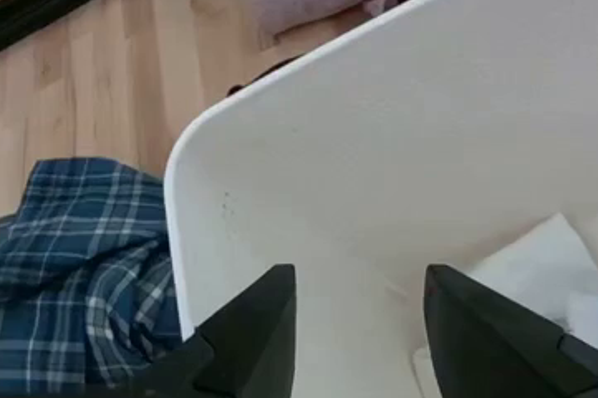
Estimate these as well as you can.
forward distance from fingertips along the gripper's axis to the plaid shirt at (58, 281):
8.6 inches
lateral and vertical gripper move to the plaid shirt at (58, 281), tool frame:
left: 7.0 inches / down: 4.5 inches
